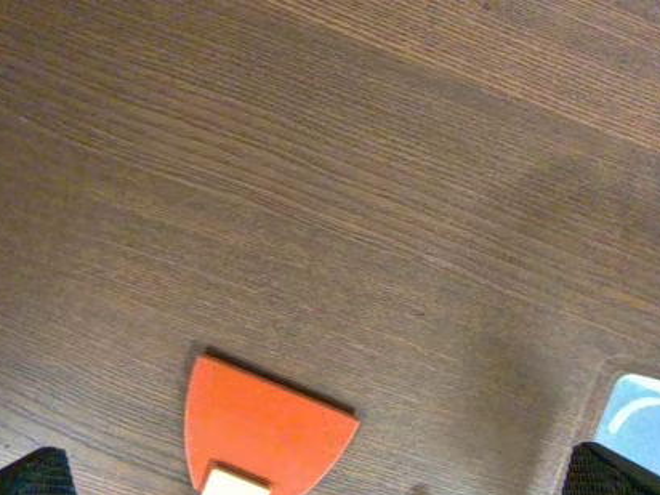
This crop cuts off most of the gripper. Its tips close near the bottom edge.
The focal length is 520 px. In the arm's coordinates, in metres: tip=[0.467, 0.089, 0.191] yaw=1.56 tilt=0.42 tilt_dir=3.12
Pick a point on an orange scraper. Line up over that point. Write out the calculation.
Orange scraper: at (269, 438)
Going straight down, the gripper lands at: (319, 336)
Offset right in the picture ≈ -0.027 m
Offset up in the picture ≈ -0.056 m
Picture right, in the arm's axes = (cos(yaw), sin(yaw)) = (cos(1.56), sin(1.56)) = (0.011, 1.000)
Picture up, in the arm's axes = (-sin(yaw), cos(yaw)) = (-1.000, 0.011)
Move = offset right × picture right + offset up × picture up = -0.027 × (0.011, 1.000) + (-0.056) × (-1.000, 0.011) = (0.056, -0.028) m
Target = tip + move = (0.467, 0.089) + (0.056, -0.028) = (0.523, 0.061) m
Length of the move = √(0.056² + (-0.028)²) = 0.063 m
Lined up before moving (within 0.02 m)? 0.063 ≥ 0.02, so no
